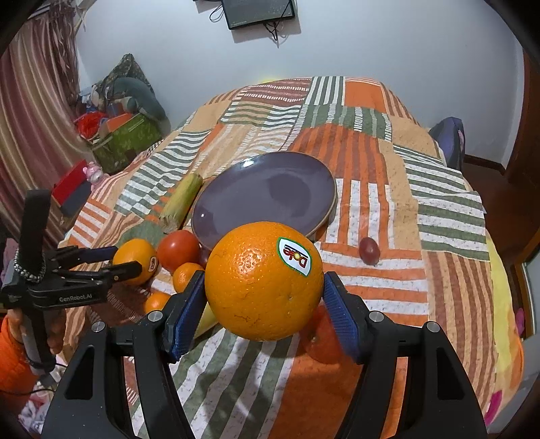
Input: closer to camera: the purple plate at (x=286, y=188) or the big orange at (x=263, y=279)? Answer in JSON.
Output: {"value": "big orange"}
Input: Would you mind estimating how wide the big orange at (x=263, y=279) is in inches? Answer in JSON.
Output: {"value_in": 2.4}
Input: Next, the distance between the purple plate at (x=286, y=188) and the big orange at (x=263, y=279). Answer in inches. Answer in JSON.
Output: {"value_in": 8.1}
Input: How far away from the viewer does the striped blanket at (x=398, y=194) sit in inches? Answer in JSON.
Output: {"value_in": 9.1}
